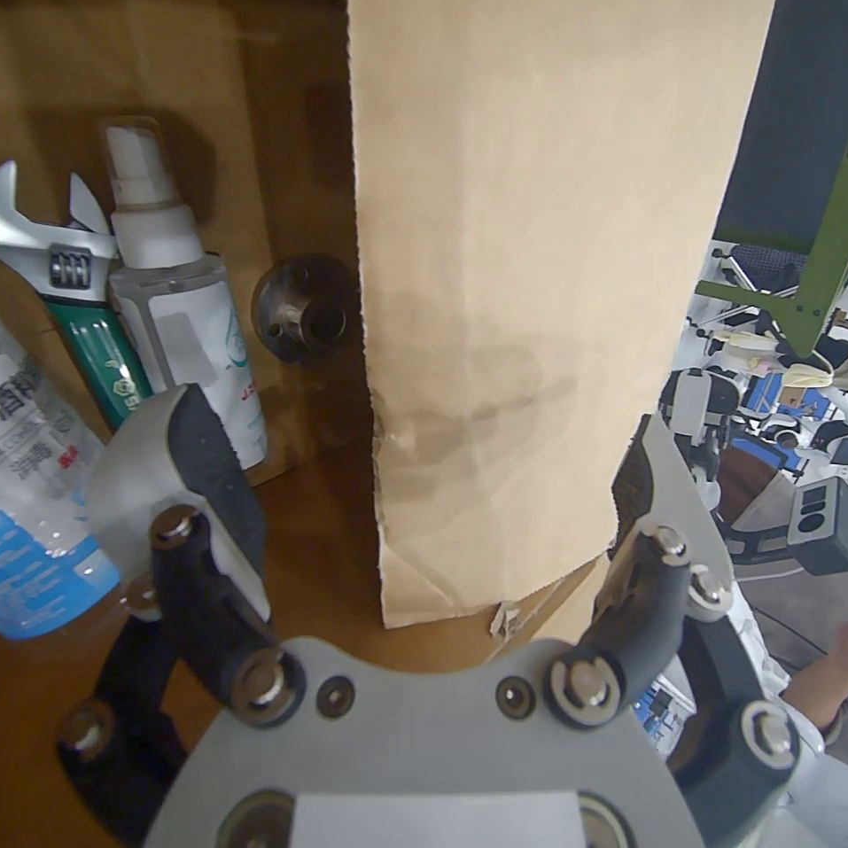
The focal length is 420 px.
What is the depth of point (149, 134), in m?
0.13
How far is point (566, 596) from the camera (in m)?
0.19
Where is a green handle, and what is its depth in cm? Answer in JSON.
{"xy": [105, 356], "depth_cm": 15.4}
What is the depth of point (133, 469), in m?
0.09
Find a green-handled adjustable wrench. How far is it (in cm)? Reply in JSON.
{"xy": [66, 262], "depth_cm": 13.9}
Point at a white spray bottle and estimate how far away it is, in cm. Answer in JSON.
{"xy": [172, 295], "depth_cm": 14.6}
